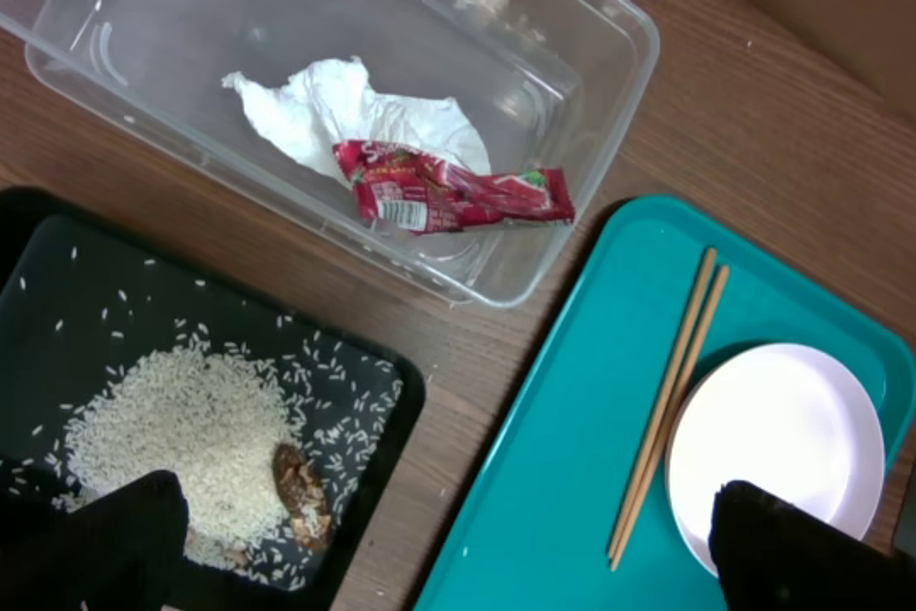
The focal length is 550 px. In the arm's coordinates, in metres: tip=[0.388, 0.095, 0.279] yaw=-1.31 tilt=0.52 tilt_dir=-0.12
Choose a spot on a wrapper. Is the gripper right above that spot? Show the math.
Wrapper: at (450, 187)
Where the gripper would land: (362, 364)
Gap right in the image ≈ 0.039 m
Gap up in the image ≈ 0.101 m
Image right, in the arm's axes = (cos(yaw), sin(yaw)) = (cos(-1.31), sin(-1.31)) = (0.258, -0.966)
Image up, in the arm's axes = (-sin(yaw), cos(yaw)) = (0.966, 0.258)
Move = gap right · image right + gap up · image up = 0.039 · (0.258, -0.966) + 0.101 · (0.966, 0.258) = (0.108, -0.012) m
Goal = tip + move = (0.388, 0.095) + (0.108, -0.012) = (0.496, 0.083) m
Length of the move = √(0.108² + (-0.012)²) = 0.109 m
Lined up (within 0.02 m)? 0.109 ≥ 0.02, so no
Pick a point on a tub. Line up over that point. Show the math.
Tub: at (619, 102)
Where the gripper would land: (362, 364)
Gap right in the image ≈ 0.133 m
Gap up in the image ≈ 0.152 m
Image right, in the arm's axes = (cos(yaw), sin(yaw)) = (cos(-1.31), sin(-1.31)) = (0.258, -0.966)
Image up, in the arm's axes = (-sin(yaw), cos(yaw)) = (0.966, 0.258)
Move = gap right · image right + gap up · image up = 0.133 · (0.258, -0.966) + 0.152 · (0.966, 0.258) = (0.181, -0.089) m
Goal = tip + move = (0.388, 0.095) + (0.181, -0.089) = (0.569, 0.006) m
Length of the move = √(0.181² + (-0.089)²) = 0.202 m
Lined up already (within 0.02 m)? 0.202 ≥ 0.02, so no
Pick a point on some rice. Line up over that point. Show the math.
Rice: at (178, 423)
Where the gripper would land: (362, 364)
Gap right in the image ≈ -0.114 m
Gap up in the image ≈ -0.037 m
Image right, in the arm's axes = (cos(yaw), sin(yaw)) = (cos(-1.31), sin(-1.31)) = (0.258, -0.966)
Image up, in the arm's axes = (-sin(yaw), cos(yaw)) = (0.966, 0.258)
Move = gap right · image right + gap up · image up = -0.114 · (0.258, -0.966) + (-0.037) · (0.966, 0.258) = (-0.065, 0.101) m
Goal = tip + move = (0.388, 0.095) + (-0.065, 0.101) = (0.323, 0.196) m
Length of the move = √((-0.065)² + 0.101²) = 0.120 m
Lined up already (within 0.02 m)? 0.120 ≥ 0.02, so no
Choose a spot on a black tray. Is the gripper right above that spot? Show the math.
Black tray: at (9, 291)
Where the gripper would land: (362, 364)
Gap right in the image ≈ -0.212 m
Gap up in the image ≈ 0.045 m
Image right, in the arm's axes = (cos(yaw), sin(yaw)) = (cos(-1.31), sin(-1.31)) = (0.258, -0.966)
Image up, in the arm's axes = (-sin(yaw), cos(yaw)) = (0.966, 0.258)
Move = gap right · image right + gap up · image up = -0.212 · (0.258, -0.966) + 0.045 · (0.966, 0.258) = (-0.011, 0.216) m
Goal = tip + move = (0.388, 0.095) + (-0.011, 0.216) = (0.377, 0.311) m
Length of the move = √((-0.011)² + 0.216²) = 0.216 m
Lined up (within 0.02 m)? 0.216 ≥ 0.02, so no
